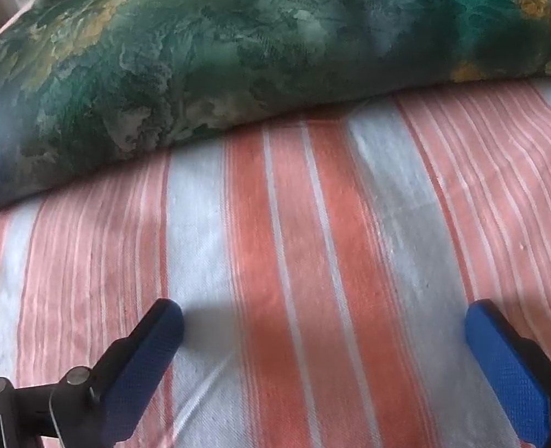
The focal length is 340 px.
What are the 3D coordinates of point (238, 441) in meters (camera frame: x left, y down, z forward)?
(0.014, 0.070, 0.091)

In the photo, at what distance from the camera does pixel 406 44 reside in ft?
0.367

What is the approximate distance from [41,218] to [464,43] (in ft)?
0.746

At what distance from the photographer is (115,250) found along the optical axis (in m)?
0.134

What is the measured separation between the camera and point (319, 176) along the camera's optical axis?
133 millimetres

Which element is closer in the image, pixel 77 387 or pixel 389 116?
pixel 77 387

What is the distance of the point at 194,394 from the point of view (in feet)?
0.331

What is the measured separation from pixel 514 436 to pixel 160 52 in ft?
0.630

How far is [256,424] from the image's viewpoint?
0.093 metres

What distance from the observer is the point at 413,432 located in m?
0.082

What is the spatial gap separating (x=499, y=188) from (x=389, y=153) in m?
0.050

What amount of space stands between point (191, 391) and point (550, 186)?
165 mm

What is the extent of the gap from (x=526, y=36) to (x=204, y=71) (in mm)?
144

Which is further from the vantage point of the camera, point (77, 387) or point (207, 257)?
point (207, 257)

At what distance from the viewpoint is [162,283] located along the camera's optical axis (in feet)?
0.400

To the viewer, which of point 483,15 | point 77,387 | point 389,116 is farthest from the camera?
point 389,116

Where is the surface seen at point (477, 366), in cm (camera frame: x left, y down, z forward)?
(-6.5, 4.9, 8.9)

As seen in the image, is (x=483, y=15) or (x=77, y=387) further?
(x=483, y=15)

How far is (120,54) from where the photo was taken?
0.116 metres

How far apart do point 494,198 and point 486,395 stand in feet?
0.251

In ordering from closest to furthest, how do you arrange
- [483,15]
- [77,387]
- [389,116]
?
[77,387] < [483,15] < [389,116]

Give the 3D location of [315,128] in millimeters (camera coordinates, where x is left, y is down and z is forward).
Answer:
(-18, -43, 145)

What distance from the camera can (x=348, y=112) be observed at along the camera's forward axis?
14.8cm
